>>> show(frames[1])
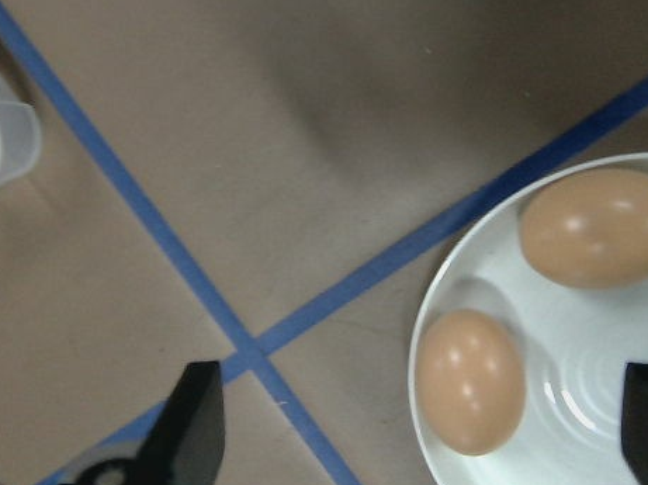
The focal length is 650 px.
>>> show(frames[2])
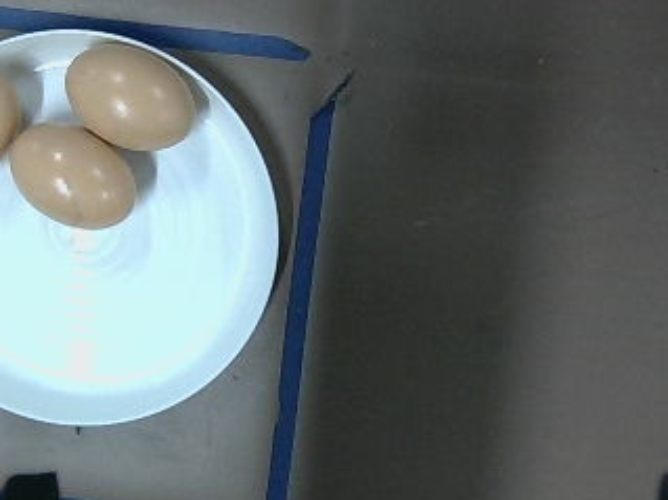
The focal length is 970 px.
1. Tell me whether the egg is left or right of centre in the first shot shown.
right
